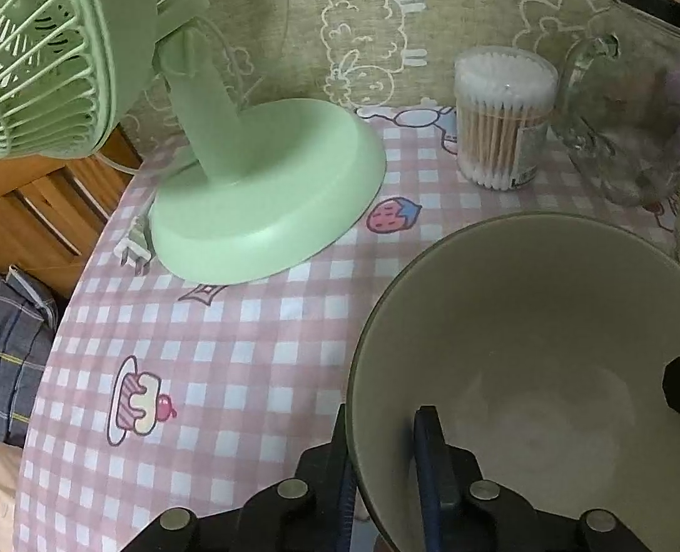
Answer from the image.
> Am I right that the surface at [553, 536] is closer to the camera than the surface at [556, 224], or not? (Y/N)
Y
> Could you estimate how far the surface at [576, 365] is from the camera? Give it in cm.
roughly 12.5 cm
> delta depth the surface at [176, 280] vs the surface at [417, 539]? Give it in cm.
roughly 15.1 cm
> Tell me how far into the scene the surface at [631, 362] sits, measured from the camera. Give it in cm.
roughly 11.1 cm
